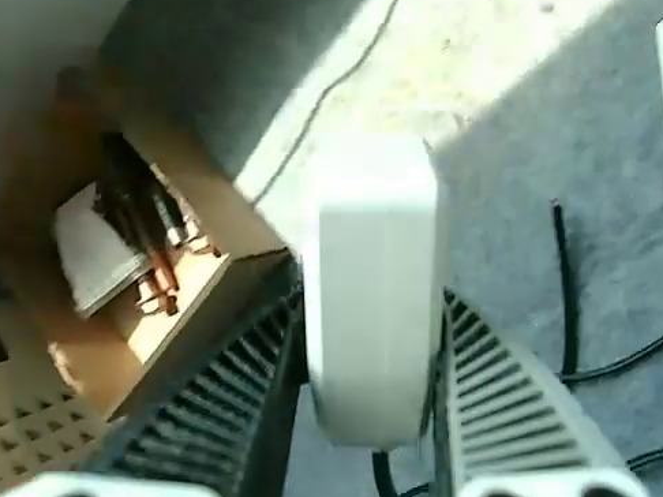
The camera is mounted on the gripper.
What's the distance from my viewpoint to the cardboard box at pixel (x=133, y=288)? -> 41.9 centimeters
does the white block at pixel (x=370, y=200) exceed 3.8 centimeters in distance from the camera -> yes
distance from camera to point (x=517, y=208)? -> 27.6 centimeters
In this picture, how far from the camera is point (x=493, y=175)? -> 28.0 centimeters
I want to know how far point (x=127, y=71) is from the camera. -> 39.4 centimeters
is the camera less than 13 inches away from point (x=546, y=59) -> yes
